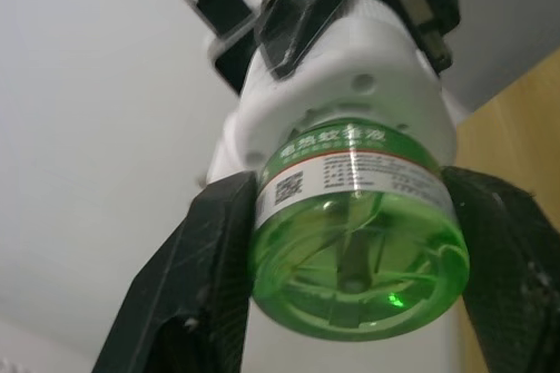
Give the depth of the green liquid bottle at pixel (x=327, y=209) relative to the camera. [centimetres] 7.3
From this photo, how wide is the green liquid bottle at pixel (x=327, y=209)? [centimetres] 3.5
